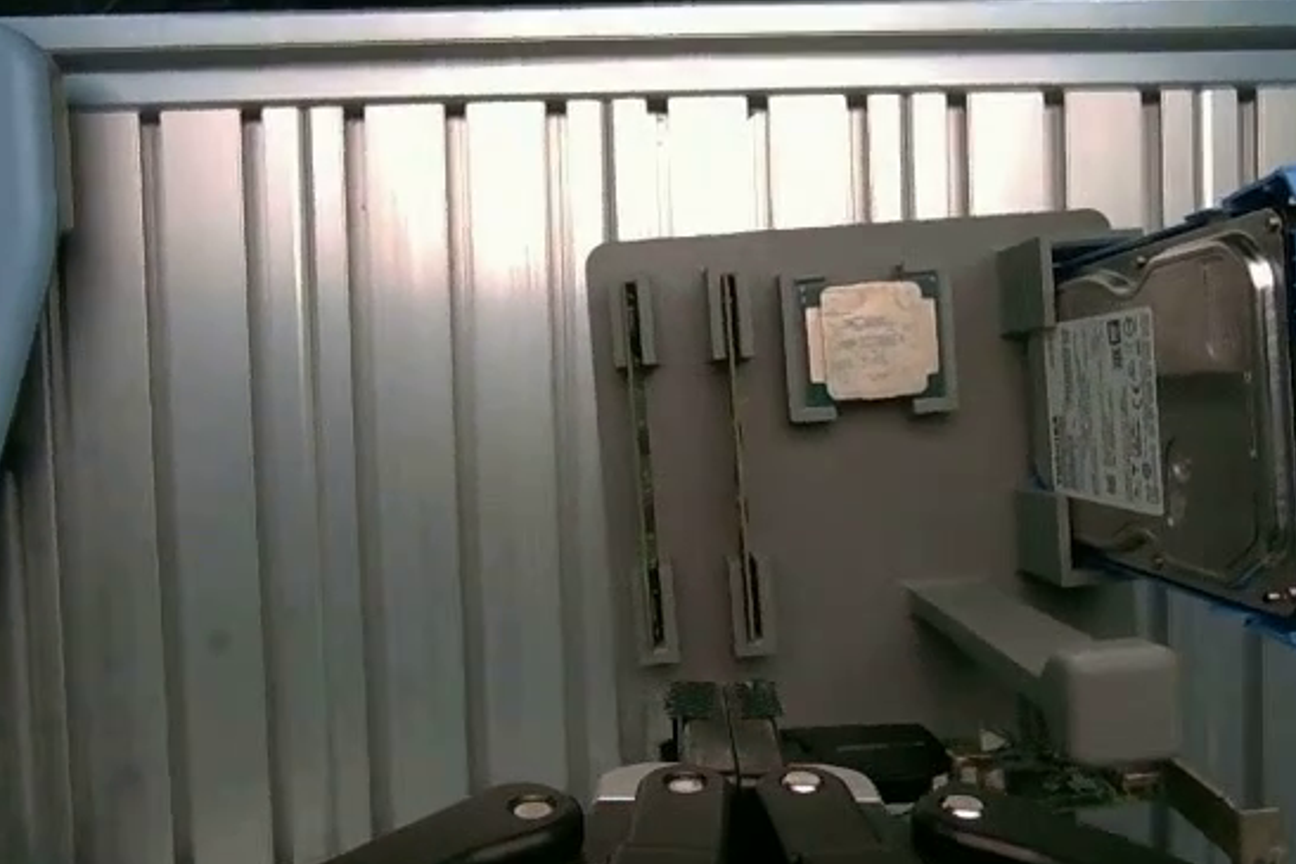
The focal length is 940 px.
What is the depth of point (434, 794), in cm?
37.0
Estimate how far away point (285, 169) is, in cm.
36.4
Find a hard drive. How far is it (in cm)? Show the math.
Location: (1207, 405)
Edges: (1210, 594), (1213, 213)
Apparent span = sqrt((1213 - 1210)**2 + (594 - 213)**2) = 381 px
Actual span ~ 10.4 cm
Depth = focal length * actual span / apparent span = 940 * 10.4 / 381 = 25.7 cm
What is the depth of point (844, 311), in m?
0.350
